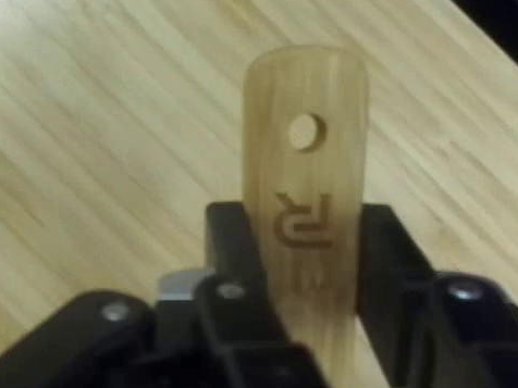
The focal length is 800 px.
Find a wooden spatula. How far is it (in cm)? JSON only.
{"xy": [306, 83], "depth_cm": 15.7}
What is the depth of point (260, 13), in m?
0.23
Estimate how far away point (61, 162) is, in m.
0.23
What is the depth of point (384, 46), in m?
0.24
